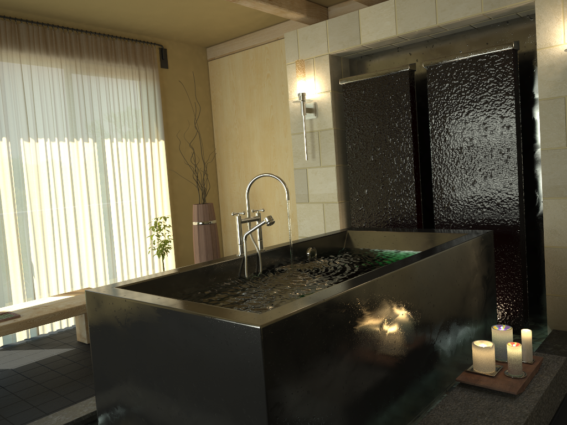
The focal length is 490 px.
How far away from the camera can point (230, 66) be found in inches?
207

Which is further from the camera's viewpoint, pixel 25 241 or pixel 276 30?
pixel 276 30

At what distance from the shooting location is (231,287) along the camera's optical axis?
2512 mm

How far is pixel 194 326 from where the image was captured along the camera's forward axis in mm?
1678

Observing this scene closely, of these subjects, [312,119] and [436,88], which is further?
[312,119]

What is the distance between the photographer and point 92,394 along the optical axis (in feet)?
9.37

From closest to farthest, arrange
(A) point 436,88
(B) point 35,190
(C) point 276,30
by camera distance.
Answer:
(A) point 436,88, (B) point 35,190, (C) point 276,30

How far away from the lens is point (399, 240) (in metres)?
3.29

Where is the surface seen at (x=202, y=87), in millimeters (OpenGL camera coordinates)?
(-891, 1299, -5432)

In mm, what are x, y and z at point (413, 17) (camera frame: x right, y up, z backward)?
(942, 1357, -3548)

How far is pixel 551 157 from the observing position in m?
3.06

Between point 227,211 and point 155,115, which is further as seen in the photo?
point 227,211

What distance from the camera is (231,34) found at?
16.5ft

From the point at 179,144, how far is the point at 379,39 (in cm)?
241

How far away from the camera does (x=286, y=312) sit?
62.4 inches

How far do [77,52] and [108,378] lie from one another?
10.6 ft

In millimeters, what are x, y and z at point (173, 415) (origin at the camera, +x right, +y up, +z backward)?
(-408, -777, -1813)

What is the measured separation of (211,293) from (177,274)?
0.19 meters

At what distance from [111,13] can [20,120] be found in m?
1.18

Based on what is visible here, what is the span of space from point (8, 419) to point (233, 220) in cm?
315

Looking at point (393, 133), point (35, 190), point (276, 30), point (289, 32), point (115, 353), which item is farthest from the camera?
point (276, 30)

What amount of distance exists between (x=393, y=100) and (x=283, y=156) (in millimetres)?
1470

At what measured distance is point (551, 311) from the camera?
10.3 feet
